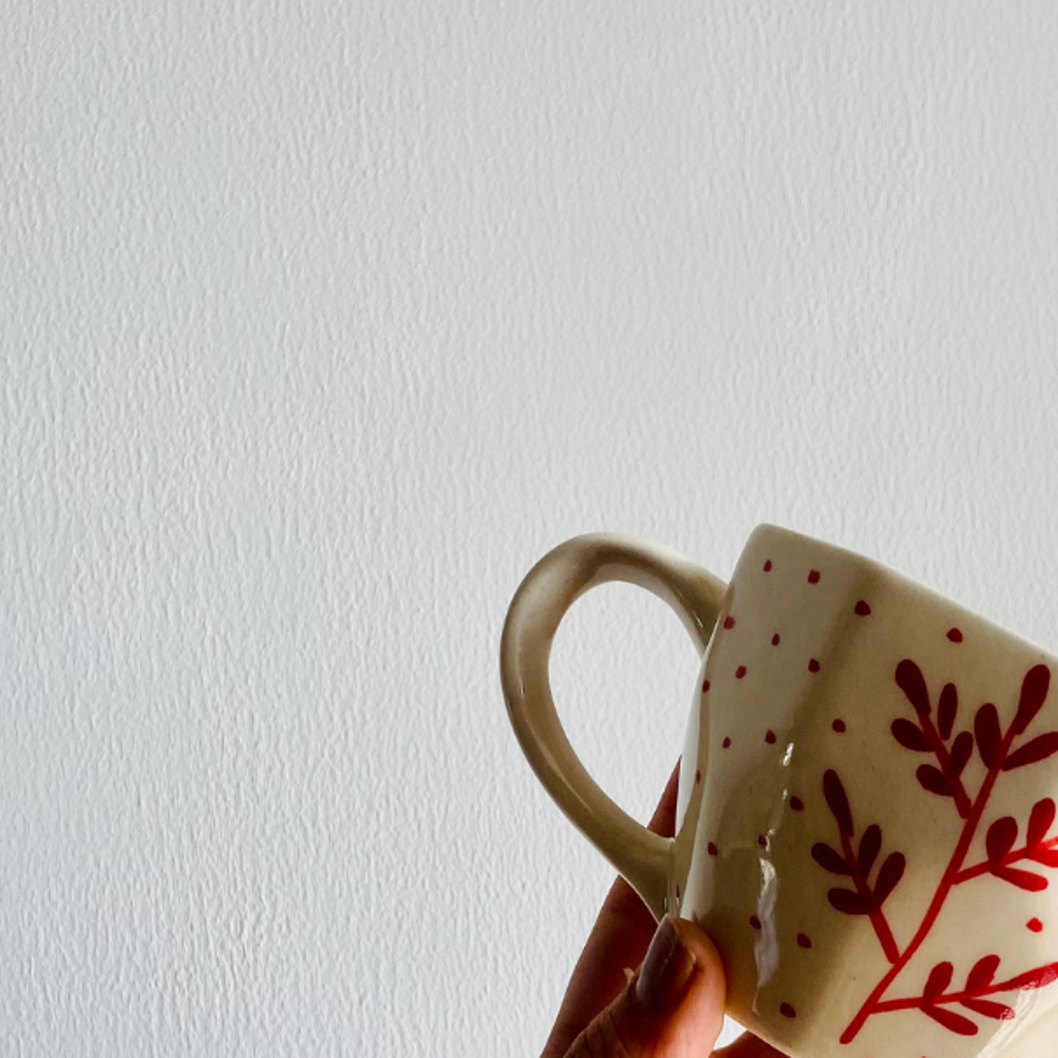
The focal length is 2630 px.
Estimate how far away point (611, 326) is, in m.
0.558
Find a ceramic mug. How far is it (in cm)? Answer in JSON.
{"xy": [910, 826], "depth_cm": 39.2}
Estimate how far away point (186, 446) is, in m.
0.553
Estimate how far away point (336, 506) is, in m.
0.554
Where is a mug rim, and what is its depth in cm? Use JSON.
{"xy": [1029, 649], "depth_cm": 38.0}
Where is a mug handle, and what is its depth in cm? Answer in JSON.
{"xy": [539, 698], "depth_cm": 44.4}
